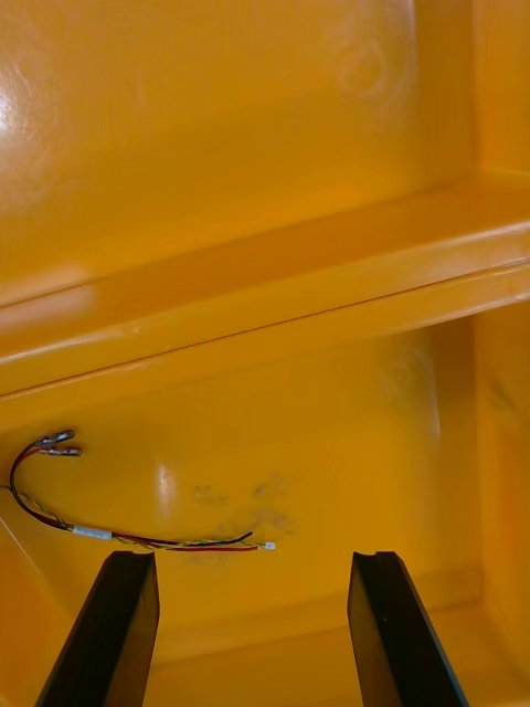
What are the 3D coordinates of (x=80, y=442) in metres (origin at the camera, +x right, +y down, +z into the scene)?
(-0.101, 0.051, 0.249)

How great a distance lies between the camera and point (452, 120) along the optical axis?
189mm

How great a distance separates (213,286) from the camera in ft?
0.534

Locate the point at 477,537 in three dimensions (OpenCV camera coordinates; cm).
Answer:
(15.5, 12.9, 30.2)

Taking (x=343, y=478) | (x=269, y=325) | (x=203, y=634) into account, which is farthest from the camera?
(x=203, y=634)

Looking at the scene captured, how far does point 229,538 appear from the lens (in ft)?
0.944

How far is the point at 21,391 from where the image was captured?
0.539 feet

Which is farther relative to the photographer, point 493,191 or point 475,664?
point 475,664

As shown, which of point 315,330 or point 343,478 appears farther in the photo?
point 343,478

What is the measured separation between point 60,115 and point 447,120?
0.543 feet

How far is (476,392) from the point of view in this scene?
9.85 inches

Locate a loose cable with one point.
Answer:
[109, 537]

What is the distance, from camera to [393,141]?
19.1cm

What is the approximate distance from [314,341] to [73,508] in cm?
20.1

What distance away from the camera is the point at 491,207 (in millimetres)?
164

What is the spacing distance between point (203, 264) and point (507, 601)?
29.1cm

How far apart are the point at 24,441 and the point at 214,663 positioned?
237 millimetres

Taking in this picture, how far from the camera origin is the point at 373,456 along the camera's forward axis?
0.873ft
